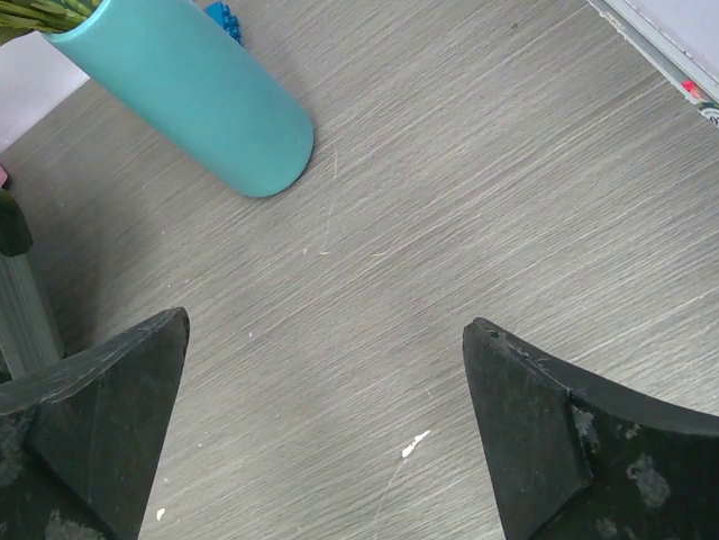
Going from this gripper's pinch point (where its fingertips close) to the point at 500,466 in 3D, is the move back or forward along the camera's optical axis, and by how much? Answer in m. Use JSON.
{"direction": "back", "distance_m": 0.029}

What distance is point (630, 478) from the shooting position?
7.0 centimetres

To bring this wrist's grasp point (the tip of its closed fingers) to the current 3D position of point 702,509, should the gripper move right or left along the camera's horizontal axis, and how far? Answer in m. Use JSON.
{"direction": "right", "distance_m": 0.053}

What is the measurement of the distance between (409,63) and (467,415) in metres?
0.30

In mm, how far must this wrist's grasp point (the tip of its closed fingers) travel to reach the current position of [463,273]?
237

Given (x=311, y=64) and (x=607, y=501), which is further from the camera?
(x=311, y=64)

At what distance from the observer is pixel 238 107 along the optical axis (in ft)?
1.11

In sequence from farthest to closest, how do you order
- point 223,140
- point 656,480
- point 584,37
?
point 584,37, point 223,140, point 656,480

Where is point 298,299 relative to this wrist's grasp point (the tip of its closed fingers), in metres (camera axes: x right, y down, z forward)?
(-0.041, 0.008, 0.261)

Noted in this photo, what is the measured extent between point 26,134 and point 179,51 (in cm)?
45.5

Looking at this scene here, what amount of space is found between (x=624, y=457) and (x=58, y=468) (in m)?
0.09

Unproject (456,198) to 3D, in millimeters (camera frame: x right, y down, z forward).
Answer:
(75, -56, 385)

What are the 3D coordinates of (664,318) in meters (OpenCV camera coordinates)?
(0.194, 0.031, 0.319)

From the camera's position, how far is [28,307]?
362mm

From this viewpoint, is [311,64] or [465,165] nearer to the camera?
[465,165]

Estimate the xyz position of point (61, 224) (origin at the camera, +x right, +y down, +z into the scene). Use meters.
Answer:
(-0.344, -0.052, 0.537)

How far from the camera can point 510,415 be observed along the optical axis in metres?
0.11

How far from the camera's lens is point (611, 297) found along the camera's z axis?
0.33m

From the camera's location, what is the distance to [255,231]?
1.450 ft

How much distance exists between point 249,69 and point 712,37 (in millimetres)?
312

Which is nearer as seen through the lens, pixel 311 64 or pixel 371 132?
pixel 371 132

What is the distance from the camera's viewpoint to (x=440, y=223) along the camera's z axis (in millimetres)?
384

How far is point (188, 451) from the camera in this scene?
41.0 centimetres

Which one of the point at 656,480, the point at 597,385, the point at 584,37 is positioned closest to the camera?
the point at 656,480

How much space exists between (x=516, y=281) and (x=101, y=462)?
12.15 inches

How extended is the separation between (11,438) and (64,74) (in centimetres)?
66.7

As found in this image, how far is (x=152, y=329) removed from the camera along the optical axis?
0.12 metres
